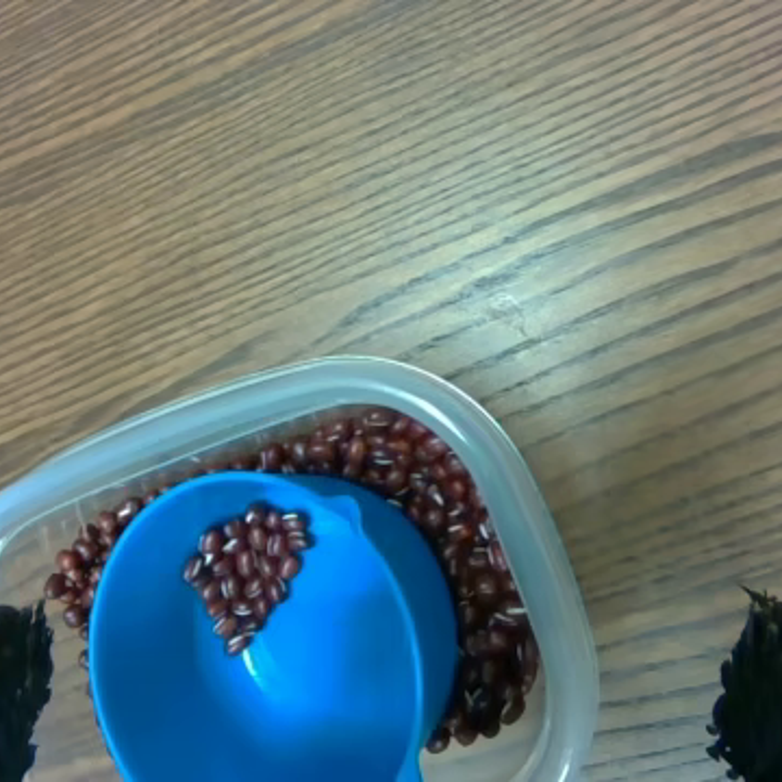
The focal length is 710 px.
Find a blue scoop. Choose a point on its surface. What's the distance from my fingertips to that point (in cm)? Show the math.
Where the fingertips would meet: at (394, 646), depth ≈ 9.5 cm
Blue scoop: at (322, 707), depth ≈ 19.5 cm
Ahead = object depth - fingertip depth = 19.5 - 9.5 = 10.0 cm
Right of the fingertips ≈ -2.0 cm
Down from the fingertips ≈ 5.4 cm
Straight-line distance = √(ahead² + right² + down²) = √(10.0² + (-2.0)² + 5.4²) = 11.5 cm
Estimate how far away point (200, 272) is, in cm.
24.1
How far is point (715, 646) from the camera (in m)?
0.205
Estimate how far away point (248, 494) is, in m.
0.190
